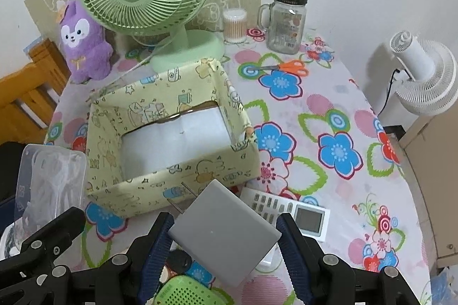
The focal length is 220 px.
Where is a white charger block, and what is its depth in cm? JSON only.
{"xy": [223, 235], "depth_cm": 10.0}
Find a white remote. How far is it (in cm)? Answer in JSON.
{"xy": [311, 219], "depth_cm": 25.2}
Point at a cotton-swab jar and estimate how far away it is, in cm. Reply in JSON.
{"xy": [233, 18], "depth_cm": 40.4}
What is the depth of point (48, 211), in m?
0.107
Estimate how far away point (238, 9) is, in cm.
42.0
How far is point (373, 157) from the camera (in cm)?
30.5
